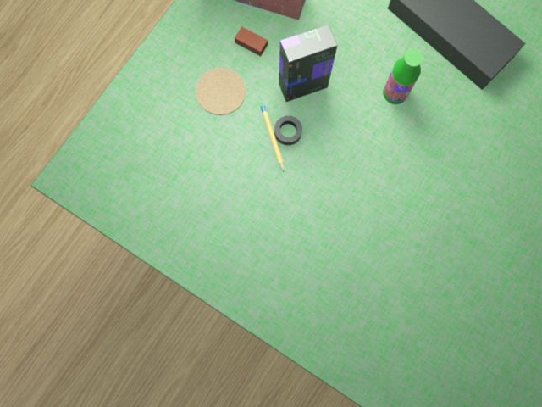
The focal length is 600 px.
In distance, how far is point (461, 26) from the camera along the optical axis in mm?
1124

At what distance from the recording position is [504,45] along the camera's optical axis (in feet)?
3.661

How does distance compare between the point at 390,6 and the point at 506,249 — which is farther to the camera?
the point at 390,6

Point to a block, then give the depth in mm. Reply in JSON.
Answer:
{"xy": [251, 41], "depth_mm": 1149}

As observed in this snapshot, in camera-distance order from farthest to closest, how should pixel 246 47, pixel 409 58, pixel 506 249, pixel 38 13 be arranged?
pixel 38 13
pixel 246 47
pixel 506 249
pixel 409 58

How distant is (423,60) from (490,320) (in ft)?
1.664

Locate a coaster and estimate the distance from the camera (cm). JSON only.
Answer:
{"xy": [220, 91], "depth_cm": 114.4}

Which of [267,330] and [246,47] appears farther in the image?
[246,47]

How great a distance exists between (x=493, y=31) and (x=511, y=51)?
0.165 ft

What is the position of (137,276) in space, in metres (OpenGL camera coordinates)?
(-0.422, -0.232, -1.913)

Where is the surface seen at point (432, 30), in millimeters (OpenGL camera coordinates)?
(306, 328, -1127)

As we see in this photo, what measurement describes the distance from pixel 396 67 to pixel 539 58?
1.107ft

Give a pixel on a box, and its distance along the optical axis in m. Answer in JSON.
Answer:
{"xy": [306, 63], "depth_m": 1.006}

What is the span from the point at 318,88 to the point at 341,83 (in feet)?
0.171

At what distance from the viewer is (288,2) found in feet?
3.711

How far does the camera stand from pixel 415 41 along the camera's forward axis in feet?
3.851

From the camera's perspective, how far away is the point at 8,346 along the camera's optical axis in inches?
73.44

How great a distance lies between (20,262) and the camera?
1922 mm

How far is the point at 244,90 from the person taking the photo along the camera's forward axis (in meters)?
1.145

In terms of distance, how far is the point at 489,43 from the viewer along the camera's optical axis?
1.116m
